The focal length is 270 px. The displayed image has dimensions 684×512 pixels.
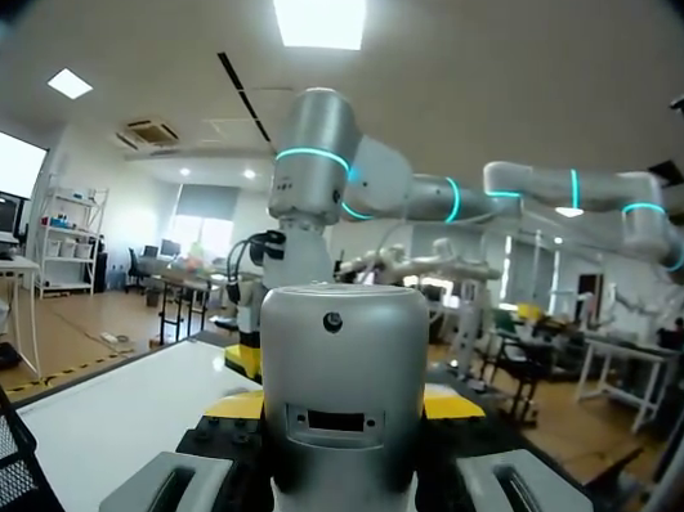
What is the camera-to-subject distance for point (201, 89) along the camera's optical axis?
2.189 meters

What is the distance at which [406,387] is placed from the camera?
2.70 inches

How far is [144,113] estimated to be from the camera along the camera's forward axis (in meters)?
2.505

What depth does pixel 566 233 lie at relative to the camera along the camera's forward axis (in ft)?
13.219

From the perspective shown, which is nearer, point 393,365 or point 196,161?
point 393,365

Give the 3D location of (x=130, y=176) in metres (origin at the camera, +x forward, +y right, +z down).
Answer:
(3.905, -4.025, -1.598)

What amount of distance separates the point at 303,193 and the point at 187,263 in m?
1.975

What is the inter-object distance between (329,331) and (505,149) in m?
3.295

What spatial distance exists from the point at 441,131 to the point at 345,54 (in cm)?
136.7

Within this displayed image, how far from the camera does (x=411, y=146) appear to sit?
10.071 feet

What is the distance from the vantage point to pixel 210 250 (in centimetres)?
482.2

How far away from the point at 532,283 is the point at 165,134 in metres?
6.614

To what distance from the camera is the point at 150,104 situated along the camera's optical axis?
232.3 centimetres

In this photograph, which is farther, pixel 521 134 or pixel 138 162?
pixel 138 162

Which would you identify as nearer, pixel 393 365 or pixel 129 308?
pixel 393 365

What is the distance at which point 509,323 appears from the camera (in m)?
2.078

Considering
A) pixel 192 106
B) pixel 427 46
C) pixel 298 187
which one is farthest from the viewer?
pixel 192 106

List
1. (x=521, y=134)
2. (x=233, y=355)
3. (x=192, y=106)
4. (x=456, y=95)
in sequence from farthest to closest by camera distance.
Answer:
(x=192, y=106) > (x=521, y=134) > (x=456, y=95) > (x=233, y=355)

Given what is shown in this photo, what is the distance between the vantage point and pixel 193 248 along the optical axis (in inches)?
81.07

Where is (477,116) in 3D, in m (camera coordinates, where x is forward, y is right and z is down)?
(2.140, 1.274, -1.367)

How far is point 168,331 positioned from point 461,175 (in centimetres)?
421.1

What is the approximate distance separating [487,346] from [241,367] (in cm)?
260.1

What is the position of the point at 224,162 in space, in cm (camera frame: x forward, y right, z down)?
(402.7, -192.3, -156.1)
